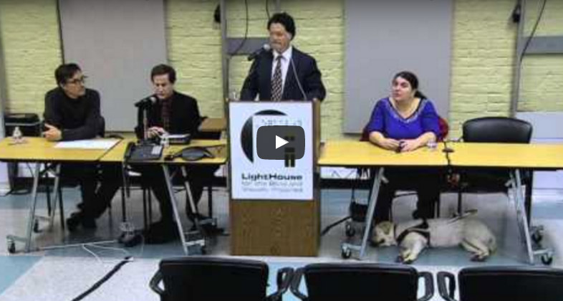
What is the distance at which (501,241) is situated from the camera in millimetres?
4344

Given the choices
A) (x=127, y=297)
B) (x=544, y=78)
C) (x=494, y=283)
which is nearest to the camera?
(x=494, y=283)

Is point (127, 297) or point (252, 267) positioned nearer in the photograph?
point (252, 267)

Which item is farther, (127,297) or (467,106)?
(467,106)

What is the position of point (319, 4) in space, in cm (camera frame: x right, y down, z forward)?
(31, -117, 525)

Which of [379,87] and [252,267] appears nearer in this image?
[252,267]

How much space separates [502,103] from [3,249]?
3851 mm

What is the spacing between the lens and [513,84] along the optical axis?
17.0ft

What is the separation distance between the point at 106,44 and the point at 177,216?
2064mm

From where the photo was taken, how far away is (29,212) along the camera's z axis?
508 cm

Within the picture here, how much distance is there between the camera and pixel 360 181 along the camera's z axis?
208 inches

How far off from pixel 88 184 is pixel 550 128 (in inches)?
141

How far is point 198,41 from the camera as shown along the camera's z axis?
542 cm

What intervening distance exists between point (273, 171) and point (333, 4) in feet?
6.26

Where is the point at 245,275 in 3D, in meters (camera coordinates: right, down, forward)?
(-0.13, 0.44, 2.29)

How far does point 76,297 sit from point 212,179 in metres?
1.40

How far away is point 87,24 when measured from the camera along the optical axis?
213 inches

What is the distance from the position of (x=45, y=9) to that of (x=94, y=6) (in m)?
0.46

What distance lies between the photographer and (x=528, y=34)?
509 cm

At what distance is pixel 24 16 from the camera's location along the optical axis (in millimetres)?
5562

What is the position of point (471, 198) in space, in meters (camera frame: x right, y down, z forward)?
(1.55, 0.39, 5.32)

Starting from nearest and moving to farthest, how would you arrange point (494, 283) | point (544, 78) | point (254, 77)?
point (494, 283)
point (254, 77)
point (544, 78)

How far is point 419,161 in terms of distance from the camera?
3793 millimetres
